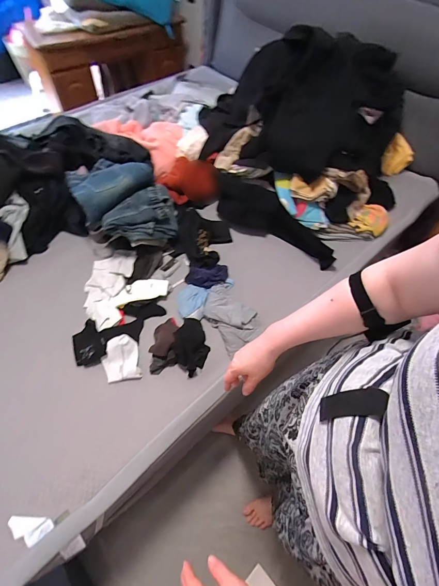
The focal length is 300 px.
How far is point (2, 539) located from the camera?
693mm

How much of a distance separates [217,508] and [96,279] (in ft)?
3.294

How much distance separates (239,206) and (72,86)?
1.731m

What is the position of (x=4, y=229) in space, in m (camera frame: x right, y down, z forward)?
(-0.782, -0.230, 1.095)

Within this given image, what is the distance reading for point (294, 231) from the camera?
1222 mm

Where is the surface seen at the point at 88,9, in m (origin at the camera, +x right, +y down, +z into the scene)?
(-0.802, -1.728, 1.837)

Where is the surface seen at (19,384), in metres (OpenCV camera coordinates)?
(-0.591, 0.269, 0.889)

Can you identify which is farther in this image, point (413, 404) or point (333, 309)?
point (333, 309)

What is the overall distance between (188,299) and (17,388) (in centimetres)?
58.1

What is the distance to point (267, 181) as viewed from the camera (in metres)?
1.263

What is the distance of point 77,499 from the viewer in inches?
29.76

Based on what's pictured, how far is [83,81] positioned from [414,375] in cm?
264.1

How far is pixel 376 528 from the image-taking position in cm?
29.4

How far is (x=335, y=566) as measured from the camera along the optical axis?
1.179 ft

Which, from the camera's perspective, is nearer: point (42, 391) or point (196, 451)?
point (42, 391)

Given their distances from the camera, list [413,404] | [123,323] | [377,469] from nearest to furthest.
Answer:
[413,404], [377,469], [123,323]

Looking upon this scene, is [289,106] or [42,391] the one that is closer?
[42,391]

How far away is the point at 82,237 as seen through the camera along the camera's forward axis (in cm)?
124.0

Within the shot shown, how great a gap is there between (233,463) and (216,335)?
650 millimetres

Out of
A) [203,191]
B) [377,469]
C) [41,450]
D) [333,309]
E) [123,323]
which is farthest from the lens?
[203,191]

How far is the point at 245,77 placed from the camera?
4.143 feet

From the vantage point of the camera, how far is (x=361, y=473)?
0.313 metres

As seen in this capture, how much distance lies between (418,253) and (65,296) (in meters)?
1.069
